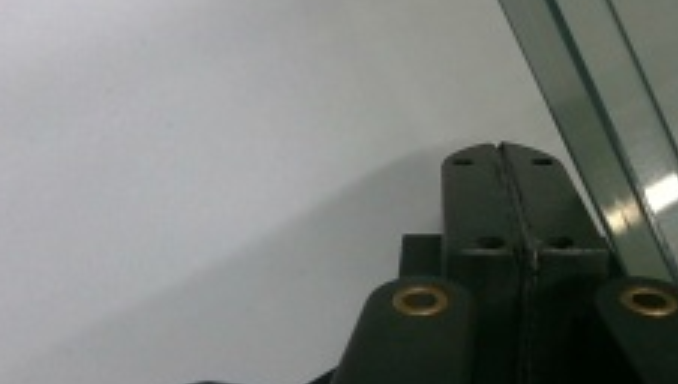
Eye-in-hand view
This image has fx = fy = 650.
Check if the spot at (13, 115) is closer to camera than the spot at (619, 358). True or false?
false
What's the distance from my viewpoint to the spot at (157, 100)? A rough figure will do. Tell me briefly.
Measured from the camera, the spot at (157, 100) is 116 millimeters away.
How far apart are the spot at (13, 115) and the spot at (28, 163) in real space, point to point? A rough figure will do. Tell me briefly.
The distance of the spot at (13, 115) from the spot at (28, 163) is about 9 millimeters.
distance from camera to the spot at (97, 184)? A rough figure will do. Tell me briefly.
The spot at (97, 184) sits 111 millimeters from the camera.
